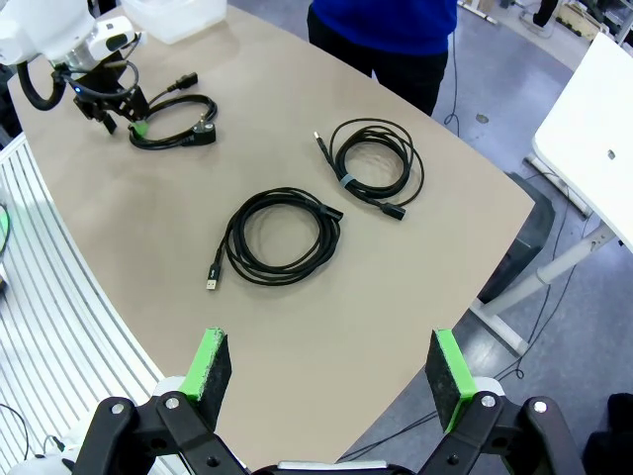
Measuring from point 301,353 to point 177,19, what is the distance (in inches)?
28.01

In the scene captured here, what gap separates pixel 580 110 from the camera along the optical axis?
693 millimetres

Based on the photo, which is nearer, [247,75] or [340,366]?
[340,366]

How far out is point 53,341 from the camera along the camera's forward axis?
53.7 cm

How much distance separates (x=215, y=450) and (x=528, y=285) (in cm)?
116.5

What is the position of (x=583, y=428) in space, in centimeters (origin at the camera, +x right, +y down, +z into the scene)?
(119.2, 82.7, 112.9)

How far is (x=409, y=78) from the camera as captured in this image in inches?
31.72

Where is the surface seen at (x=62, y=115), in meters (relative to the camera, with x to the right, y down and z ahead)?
(-0.543, -0.276, 0.586)

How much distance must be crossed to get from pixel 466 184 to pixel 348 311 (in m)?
0.290

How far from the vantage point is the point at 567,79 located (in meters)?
2.293

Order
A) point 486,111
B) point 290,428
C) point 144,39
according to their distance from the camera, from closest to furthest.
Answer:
point 290,428 → point 144,39 → point 486,111

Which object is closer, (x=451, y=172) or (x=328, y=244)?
(x=328, y=244)

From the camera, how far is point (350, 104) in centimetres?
60.7

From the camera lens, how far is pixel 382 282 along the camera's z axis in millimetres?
470

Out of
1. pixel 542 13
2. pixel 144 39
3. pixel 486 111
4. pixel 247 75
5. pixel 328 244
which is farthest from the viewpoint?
pixel 542 13

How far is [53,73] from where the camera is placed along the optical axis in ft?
1.195

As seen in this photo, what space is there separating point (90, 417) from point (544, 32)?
4253mm

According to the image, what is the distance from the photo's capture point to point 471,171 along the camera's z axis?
22.03 inches

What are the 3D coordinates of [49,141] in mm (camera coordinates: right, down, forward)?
(-542, -210, 555)

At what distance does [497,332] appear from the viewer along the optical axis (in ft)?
4.244

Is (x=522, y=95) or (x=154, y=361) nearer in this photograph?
(x=154, y=361)

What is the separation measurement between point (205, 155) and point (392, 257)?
331 mm

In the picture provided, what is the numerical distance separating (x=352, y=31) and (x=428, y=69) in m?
0.210
